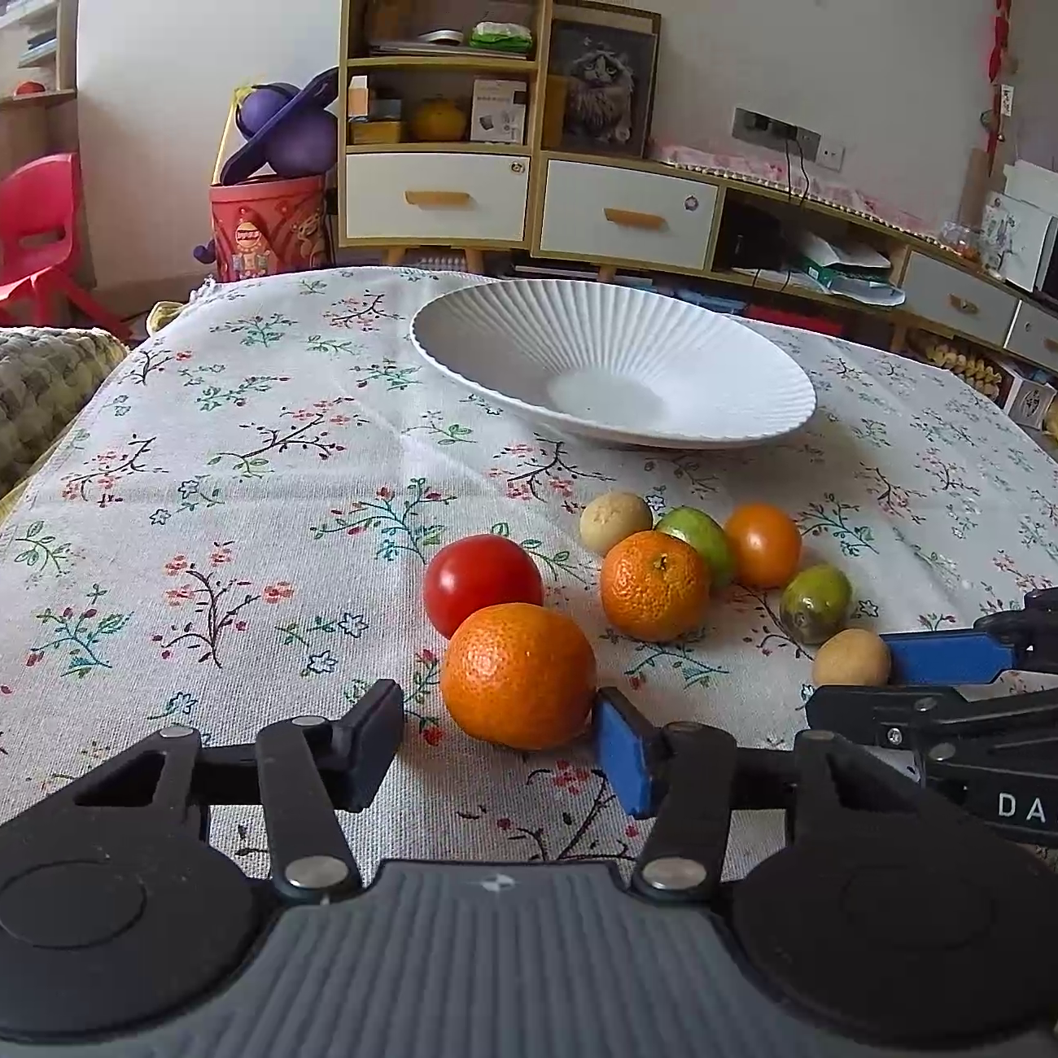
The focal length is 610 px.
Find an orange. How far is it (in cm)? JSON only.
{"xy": [517, 681], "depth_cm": 14.2}
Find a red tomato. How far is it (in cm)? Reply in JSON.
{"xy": [472, 574], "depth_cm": 17.5}
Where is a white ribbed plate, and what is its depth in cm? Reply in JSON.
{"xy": [603, 361], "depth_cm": 34.5}
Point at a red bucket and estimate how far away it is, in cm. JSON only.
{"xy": [268, 222], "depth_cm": 103.2}
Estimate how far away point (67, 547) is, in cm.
20.0
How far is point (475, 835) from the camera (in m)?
0.140
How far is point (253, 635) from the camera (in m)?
0.181
